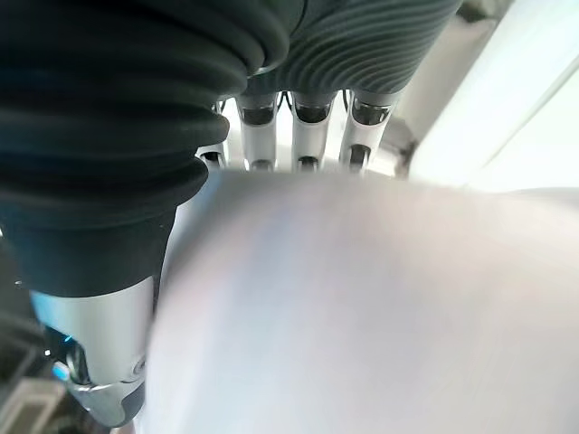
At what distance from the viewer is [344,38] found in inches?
3.09

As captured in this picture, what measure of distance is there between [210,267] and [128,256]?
0.141 ft

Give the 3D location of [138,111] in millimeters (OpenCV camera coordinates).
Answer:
(-27, -24, 57)

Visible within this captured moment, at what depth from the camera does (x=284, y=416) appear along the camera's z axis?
0.135m

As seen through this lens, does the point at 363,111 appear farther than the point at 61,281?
Yes

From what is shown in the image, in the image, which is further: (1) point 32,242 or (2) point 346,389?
(2) point 346,389

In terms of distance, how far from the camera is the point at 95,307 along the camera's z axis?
3.40 inches

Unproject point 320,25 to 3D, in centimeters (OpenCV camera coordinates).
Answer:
(1.2, -5.4, 7.4)

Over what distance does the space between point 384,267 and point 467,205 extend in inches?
1.56

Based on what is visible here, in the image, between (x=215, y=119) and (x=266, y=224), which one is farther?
(x=266, y=224)

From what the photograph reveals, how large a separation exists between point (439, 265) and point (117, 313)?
4.68 inches

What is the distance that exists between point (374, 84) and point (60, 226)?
10.3 centimetres

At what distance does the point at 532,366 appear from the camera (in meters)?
0.101

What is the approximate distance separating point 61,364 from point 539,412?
163mm

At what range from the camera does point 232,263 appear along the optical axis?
120 millimetres

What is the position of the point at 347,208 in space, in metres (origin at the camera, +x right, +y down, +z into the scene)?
(0.027, -0.008, 0.106)

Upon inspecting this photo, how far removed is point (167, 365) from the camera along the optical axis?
117 millimetres

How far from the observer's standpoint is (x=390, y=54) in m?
0.083

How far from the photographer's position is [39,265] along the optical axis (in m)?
0.084

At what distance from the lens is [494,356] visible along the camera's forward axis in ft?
0.376

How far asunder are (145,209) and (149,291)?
37 millimetres
